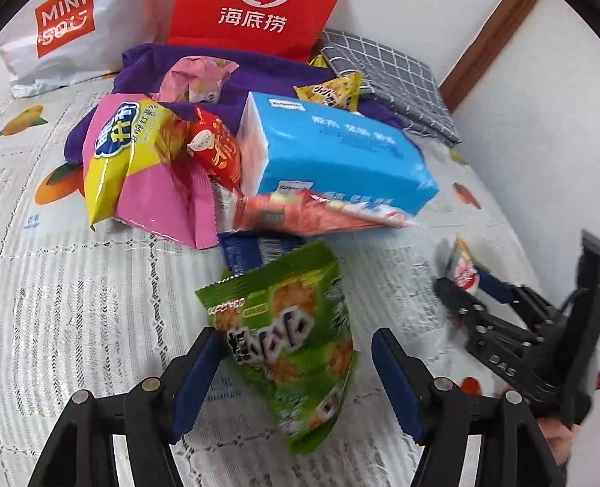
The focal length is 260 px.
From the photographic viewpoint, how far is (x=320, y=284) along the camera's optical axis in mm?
92

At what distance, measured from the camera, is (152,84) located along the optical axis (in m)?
0.227

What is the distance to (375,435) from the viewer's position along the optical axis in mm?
118

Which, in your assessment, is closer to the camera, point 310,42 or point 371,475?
point 371,475

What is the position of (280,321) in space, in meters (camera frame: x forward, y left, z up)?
(0.094, 0.007, -0.029)

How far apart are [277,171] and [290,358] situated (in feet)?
0.324

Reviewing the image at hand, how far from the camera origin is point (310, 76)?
352mm

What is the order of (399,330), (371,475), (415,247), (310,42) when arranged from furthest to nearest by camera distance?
(310,42) > (415,247) > (399,330) > (371,475)

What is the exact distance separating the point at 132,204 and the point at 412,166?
0.651 feet

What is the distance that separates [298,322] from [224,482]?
0.090m

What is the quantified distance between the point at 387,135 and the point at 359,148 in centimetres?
5.6

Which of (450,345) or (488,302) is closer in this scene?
(450,345)

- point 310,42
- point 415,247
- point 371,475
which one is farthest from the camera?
point 310,42

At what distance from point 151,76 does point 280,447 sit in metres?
0.368

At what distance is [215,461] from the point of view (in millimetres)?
86

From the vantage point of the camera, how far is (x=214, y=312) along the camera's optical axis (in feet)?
0.340

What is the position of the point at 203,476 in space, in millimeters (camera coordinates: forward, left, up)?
(79, 45, -106)

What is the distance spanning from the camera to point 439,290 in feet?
0.642

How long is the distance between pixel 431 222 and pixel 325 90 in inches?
8.02

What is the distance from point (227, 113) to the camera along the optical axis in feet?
0.618

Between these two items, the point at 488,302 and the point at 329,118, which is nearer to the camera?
the point at 329,118

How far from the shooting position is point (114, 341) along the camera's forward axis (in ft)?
0.329

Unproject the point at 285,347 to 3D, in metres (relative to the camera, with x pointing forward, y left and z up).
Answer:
(0.094, 0.005, -0.039)
